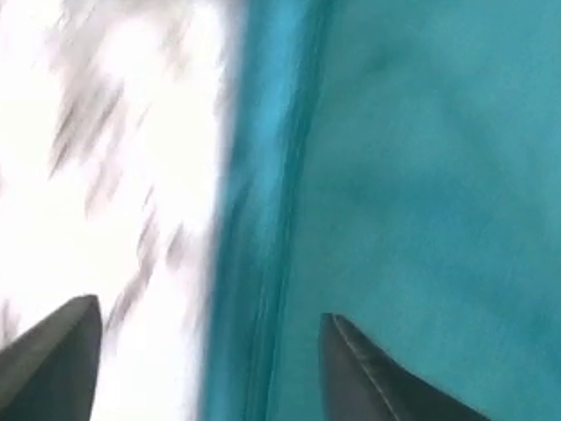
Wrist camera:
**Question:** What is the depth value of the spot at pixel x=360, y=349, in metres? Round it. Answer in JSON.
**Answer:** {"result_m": 0.12}

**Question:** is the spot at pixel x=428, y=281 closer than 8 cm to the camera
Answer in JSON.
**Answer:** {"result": false}

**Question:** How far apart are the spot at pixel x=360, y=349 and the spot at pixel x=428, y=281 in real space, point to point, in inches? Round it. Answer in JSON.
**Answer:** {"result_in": 3}

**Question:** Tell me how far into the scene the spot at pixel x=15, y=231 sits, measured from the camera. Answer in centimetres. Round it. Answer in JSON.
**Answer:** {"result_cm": 17}

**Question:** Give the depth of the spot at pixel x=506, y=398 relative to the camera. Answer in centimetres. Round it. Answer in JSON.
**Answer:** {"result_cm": 20}

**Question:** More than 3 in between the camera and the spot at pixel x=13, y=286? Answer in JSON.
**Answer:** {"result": true}

